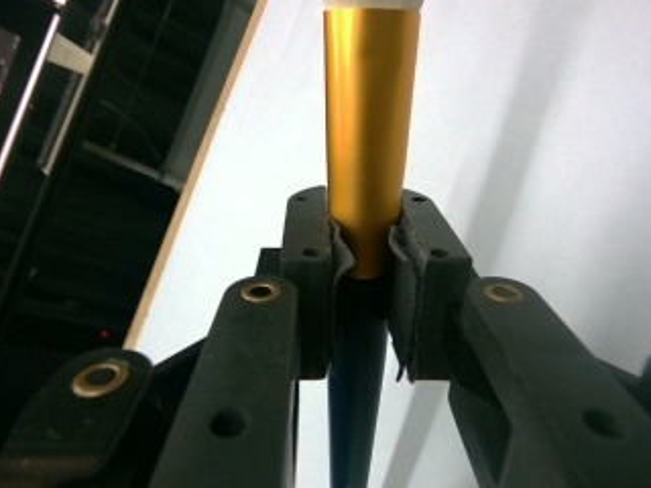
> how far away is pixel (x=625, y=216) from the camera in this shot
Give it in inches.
4.6 inches
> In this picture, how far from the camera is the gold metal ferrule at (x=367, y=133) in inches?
3.2 inches
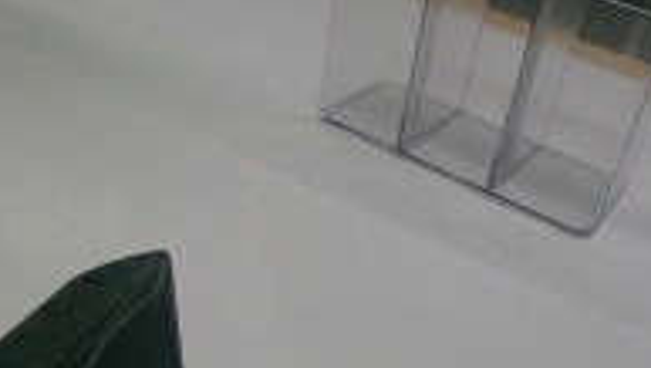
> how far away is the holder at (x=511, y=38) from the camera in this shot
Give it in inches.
10.0 inches
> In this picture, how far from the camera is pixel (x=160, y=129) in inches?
11.7 inches
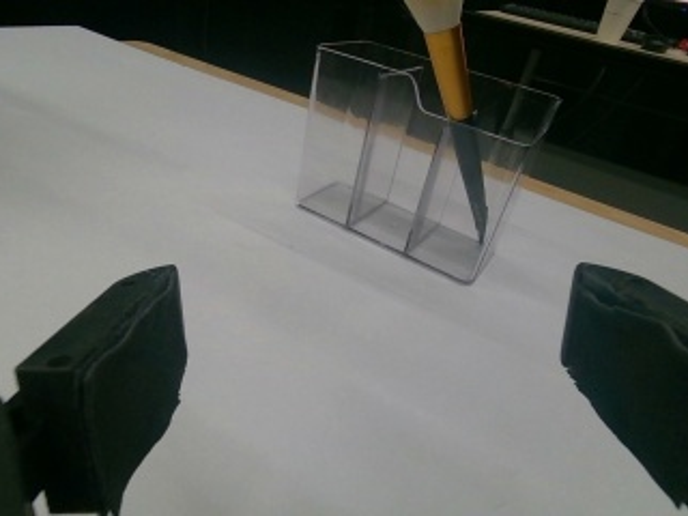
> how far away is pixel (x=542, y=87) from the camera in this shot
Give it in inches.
62.2 inches
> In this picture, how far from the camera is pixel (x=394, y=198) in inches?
10.8 inches
